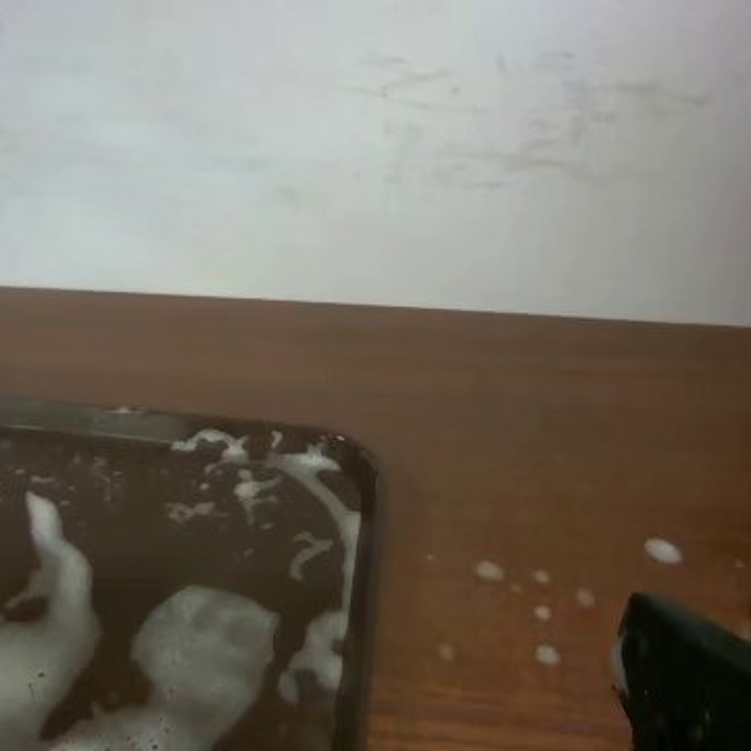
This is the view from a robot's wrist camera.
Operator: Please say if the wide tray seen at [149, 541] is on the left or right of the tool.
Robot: left
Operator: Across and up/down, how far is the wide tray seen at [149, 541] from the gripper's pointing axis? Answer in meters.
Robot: left: 0.073 meters; down: 0.152 meters
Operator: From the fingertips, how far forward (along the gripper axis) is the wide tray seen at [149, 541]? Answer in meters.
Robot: 0.209 meters
